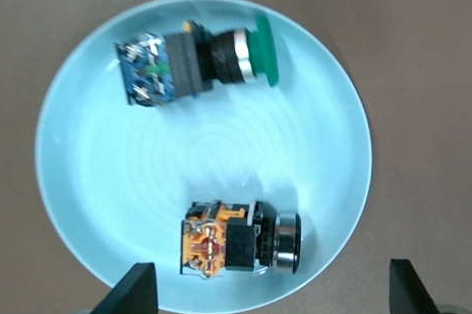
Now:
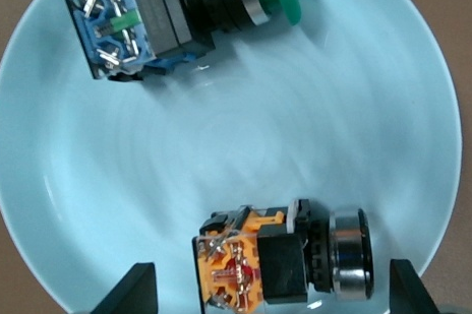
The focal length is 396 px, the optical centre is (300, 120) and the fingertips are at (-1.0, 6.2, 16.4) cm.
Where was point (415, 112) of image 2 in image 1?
[344, 152]
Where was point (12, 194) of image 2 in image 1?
[49, 174]
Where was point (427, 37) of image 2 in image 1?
[358, 105]
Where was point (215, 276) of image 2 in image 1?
[193, 248]
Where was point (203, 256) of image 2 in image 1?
[187, 234]
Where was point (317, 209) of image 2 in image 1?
[268, 210]
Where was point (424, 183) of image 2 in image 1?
[343, 200]
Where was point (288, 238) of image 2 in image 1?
[247, 229]
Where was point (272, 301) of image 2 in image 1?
[229, 268]
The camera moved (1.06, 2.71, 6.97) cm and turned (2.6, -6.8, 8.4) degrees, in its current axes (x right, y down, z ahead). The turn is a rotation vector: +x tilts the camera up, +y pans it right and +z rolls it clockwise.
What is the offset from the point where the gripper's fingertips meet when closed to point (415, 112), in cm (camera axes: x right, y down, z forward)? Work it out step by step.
Same point in image 1: (344, 152)
Lens distortion: small
Without the rotation = (344, 152) rotated by (-2.6, 6.8, -8.4) degrees = (398, 161)
Disparity in y = 161 − 112 = 49 px
Pixels from centre = 161 − 120 = 41 px
Depth = (focal length × move down − pixels from centre × move ahead) ÷ disparity = (396 × 2.71 − 41 × 6.97) ÷ 49 = (1073.16 − 285.77) ÷ 49 = 787.39 ÷ 49 = 16.1 cm
Right of the camera = (x − centre x) × depth ÷ focal length = (415 − 300) × 16.1 ÷ 396 = 4.7 cm
Down from the camera = (y − centre y) × depth ÷ focal length = (112 − 120) × 16.1 ÷ 396 = -0.3 cm
Offset = (right, down, depth) − fingertips = (4.7, -0.3, 16.1) − (-1.0, 6.2, 16.4) = (5.7, -6.5, -0.3) cm
Between the fingers? no
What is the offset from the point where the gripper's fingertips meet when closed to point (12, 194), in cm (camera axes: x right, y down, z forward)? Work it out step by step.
Same point in image 1: (49, 174)
Lens distortion: small
Without the rotation = (49, 174) rotated by (-2.6, 6.8, -8.4) degrees = (120, 219)
Disparity in x = 120 − 12 = 108 px
Pixels from centre = 120 − 300 = -180 px
Depth = (focal length × move right − pixels from centre × move ahead) ÷ disparity = (396 × 1.06 − (-180) × 6.97) ÷ 108 = (419.76 − (-1254.6)) ÷ 108 = 1674.36 ÷ 108 = 15.5 cm
Right of the camera ≈ -11.4 cm
Down from the camera ≈ 3.0 cm
Offset = (right, down, depth) − fingertips = (-11.4, 3.0, 15.5) − (-1.0, 6.2, 16.4) = (-10.4, -3.2, -0.9) cm
Between the fingers? no
